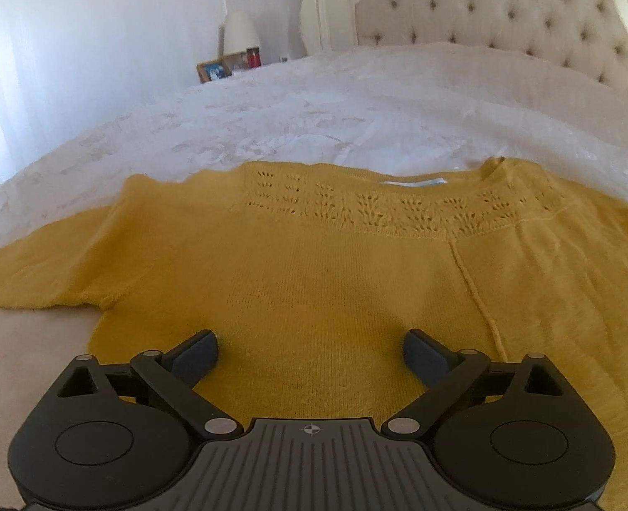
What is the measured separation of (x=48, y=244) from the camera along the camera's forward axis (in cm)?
19.8

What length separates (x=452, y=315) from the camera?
0.428ft

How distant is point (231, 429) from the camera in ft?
0.19

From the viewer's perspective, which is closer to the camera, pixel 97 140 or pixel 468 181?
pixel 468 181

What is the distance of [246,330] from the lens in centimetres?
13.3

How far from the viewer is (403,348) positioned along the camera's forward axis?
4.90 inches

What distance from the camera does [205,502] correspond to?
0.118ft

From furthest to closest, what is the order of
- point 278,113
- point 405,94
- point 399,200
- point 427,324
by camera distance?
point 405,94, point 278,113, point 399,200, point 427,324

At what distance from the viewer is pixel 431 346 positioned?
105 mm

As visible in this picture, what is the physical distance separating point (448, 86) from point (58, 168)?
761mm

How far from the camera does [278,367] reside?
121 millimetres

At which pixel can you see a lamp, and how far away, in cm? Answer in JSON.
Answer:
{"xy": [240, 33], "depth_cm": 111.0}

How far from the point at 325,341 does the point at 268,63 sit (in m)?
1.54

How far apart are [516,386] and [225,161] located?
0.28 m

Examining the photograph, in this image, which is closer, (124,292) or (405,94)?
(124,292)

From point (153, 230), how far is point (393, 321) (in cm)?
16.0

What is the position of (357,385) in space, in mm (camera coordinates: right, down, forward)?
(18, 51, 114)

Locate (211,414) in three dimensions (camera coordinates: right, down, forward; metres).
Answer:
(-0.024, 0.037, 0.063)

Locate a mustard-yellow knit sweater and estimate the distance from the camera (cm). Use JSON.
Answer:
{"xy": [336, 269], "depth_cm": 15.3}
